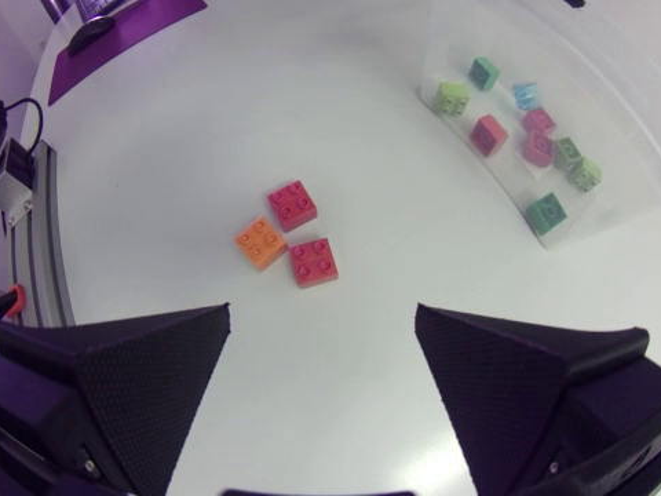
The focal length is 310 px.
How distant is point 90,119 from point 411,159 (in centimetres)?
44.3

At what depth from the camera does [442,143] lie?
0.30 m

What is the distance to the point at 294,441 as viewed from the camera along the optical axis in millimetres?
217

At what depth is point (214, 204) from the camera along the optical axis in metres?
0.28

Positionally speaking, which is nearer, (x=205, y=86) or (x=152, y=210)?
(x=152, y=210)

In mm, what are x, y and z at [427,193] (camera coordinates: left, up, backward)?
(-92, 51, -282)

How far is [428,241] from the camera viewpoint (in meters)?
0.27

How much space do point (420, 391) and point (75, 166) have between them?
474 mm

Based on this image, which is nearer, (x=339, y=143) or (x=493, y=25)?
(x=493, y=25)

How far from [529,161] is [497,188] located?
61 mm

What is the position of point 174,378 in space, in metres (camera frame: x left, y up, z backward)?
(0.039, -0.033, -0.066)

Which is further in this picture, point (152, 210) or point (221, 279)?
point (152, 210)

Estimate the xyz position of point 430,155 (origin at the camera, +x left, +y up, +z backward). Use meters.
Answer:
(-0.101, 0.093, -0.296)

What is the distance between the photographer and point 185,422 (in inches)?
2.77

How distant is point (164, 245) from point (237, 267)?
7.9cm

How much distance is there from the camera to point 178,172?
0.29m

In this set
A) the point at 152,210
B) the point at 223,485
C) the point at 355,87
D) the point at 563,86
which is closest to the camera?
the point at 563,86

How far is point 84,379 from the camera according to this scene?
36 mm

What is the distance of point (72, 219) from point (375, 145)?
1.181ft

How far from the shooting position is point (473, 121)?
26.5cm

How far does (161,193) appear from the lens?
28.5 centimetres

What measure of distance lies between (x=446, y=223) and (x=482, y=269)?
54 mm

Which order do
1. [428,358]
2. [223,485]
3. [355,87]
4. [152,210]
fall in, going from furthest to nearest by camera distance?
[355,87] → [152,210] → [223,485] → [428,358]
